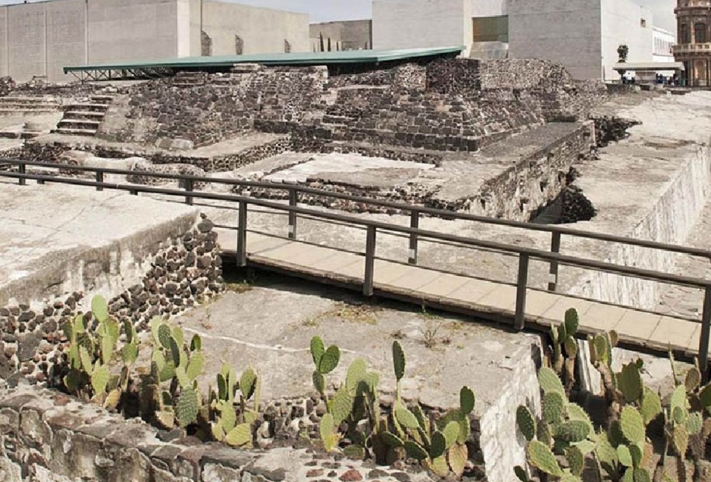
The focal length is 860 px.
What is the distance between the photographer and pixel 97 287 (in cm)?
708

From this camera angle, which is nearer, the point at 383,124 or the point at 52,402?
the point at 52,402

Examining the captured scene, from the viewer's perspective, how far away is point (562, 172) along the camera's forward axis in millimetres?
19975

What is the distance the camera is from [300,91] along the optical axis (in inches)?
839

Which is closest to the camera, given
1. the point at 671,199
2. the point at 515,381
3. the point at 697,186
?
the point at 515,381

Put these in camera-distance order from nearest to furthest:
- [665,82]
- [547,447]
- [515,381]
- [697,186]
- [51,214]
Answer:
1. [547,447]
2. [515,381]
3. [51,214]
4. [697,186]
5. [665,82]

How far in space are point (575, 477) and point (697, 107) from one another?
89.7ft

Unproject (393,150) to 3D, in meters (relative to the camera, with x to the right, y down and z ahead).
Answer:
(0.74, -1.75, 16.69)

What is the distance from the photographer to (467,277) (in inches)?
322

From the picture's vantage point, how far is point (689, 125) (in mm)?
24270

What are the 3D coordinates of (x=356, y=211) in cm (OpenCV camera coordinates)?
(2, -42, 1241)

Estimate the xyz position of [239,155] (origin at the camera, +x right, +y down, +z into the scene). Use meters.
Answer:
(-2.25, -1.65, 16.66)

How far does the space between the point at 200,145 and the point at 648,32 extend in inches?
1932

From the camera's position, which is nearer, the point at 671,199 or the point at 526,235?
the point at 526,235

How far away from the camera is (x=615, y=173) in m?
16.3

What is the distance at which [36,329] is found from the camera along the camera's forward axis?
638 cm

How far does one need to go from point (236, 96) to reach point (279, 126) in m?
1.69

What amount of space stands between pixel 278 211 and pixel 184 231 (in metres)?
4.12

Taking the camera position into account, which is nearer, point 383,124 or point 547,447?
point 547,447

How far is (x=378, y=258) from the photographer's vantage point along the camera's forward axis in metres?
8.02

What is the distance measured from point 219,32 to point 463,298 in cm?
3733

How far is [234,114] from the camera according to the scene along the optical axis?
1896cm

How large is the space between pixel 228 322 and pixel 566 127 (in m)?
15.9
